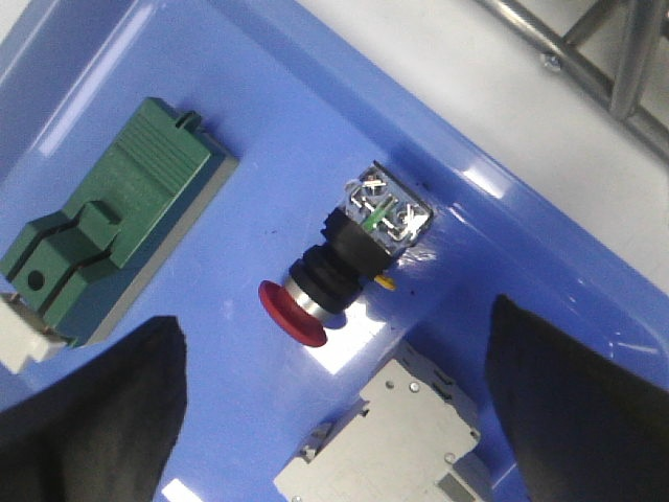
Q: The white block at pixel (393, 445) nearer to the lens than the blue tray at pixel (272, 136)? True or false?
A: true
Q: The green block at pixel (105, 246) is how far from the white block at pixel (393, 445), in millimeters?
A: about 142 millimeters
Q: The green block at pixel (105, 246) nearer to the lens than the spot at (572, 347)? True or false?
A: false
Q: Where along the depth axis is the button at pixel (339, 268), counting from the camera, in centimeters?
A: about 20 centimeters
